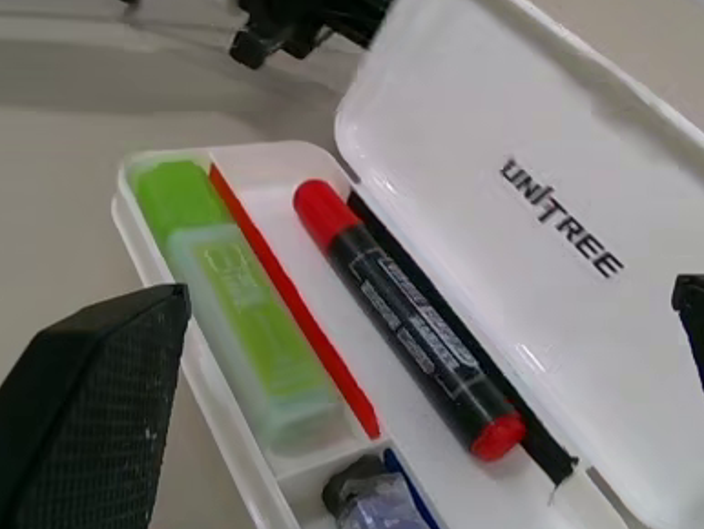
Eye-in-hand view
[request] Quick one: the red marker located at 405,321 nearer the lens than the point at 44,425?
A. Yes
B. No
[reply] B.
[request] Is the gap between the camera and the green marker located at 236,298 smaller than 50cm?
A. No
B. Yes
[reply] B.
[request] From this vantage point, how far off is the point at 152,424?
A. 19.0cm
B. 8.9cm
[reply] B.
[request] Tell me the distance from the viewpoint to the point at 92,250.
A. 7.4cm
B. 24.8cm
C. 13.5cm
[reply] B.
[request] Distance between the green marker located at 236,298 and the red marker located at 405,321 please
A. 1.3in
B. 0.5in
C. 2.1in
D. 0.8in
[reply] C.
